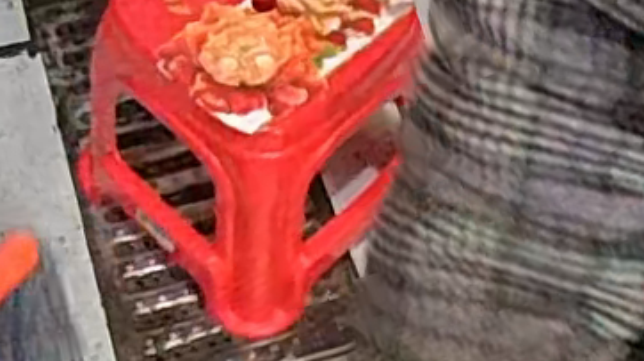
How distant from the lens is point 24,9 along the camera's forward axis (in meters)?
1.15

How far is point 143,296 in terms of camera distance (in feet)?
3.56

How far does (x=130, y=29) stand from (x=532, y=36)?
606mm

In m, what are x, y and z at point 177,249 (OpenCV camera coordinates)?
(-0.147, 0.070, 1.047)

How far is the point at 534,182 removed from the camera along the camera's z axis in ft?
1.02

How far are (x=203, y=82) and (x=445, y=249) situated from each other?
1.872 ft

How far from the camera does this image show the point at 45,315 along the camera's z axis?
1.03 meters

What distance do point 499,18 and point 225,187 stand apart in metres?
0.65

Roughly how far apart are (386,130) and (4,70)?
0.43 meters

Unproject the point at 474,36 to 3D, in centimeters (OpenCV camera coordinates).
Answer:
(4.6, -4.4, 31.7)

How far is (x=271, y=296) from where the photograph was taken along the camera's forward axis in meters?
1.07

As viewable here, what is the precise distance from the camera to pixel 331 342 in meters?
1.09

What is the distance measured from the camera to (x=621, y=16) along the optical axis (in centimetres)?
29.7

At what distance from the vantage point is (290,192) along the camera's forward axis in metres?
0.95

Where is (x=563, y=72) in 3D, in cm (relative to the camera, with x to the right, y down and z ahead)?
(7.0, -3.2, 30.6)

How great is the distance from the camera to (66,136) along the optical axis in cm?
112.4
